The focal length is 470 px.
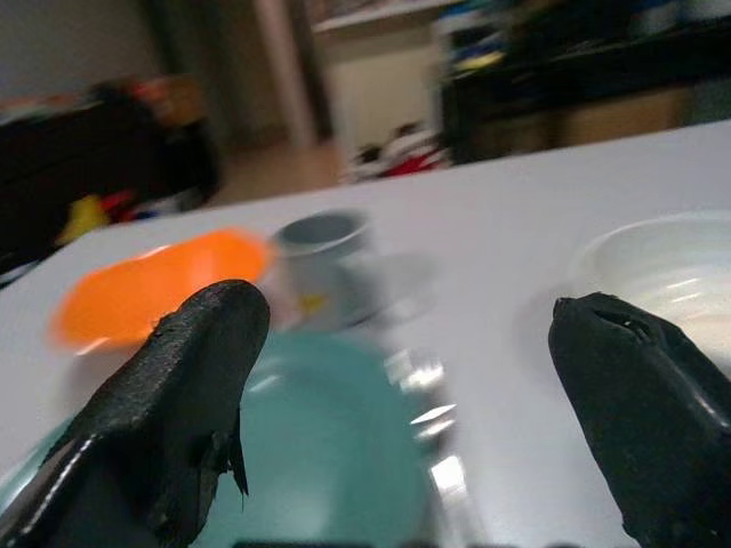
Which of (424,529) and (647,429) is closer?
(647,429)

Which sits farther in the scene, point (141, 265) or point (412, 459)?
point (141, 265)

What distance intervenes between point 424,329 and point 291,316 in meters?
0.113

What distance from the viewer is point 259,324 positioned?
0.095 metres

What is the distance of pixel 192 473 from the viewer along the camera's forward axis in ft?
0.219

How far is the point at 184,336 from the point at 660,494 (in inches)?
2.89

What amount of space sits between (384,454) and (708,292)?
0.243 m

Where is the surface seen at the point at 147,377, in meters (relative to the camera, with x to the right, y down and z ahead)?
(-0.030, 0.014, 0.063)

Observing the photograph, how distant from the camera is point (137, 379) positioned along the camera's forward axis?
6.2 centimetres

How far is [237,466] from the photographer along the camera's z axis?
0.092 meters

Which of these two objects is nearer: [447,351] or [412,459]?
[412,459]

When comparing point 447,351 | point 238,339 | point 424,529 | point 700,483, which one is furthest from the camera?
point 447,351

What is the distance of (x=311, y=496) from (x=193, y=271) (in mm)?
290

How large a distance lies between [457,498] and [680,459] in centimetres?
18.5

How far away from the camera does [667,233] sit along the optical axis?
1.000 ft

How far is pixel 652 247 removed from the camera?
30.8 centimetres

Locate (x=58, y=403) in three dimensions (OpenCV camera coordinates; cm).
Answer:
(-24.0, 10.1, 35.5)

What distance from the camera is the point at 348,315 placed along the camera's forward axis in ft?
1.227

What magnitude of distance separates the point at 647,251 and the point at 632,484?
0.926 feet

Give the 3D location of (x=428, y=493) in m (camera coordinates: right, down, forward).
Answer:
(0.030, 0.111, 0.232)

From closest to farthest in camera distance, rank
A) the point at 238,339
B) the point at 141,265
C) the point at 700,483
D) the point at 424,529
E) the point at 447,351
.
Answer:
the point at 700,483, the point at 238,339, the point at 424,529, the point at 447,351, the point at 141,265

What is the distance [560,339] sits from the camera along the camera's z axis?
0.099 meters

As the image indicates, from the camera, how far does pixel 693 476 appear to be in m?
0.062
